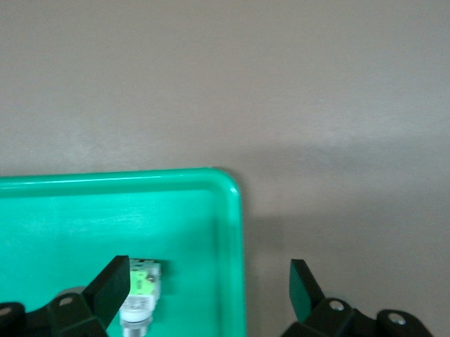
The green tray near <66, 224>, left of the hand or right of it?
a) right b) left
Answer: b
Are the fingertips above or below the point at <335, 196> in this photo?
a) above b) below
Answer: b
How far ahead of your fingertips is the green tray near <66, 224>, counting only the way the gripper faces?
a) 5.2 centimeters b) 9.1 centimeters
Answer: b
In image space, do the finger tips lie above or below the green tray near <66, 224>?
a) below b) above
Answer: a
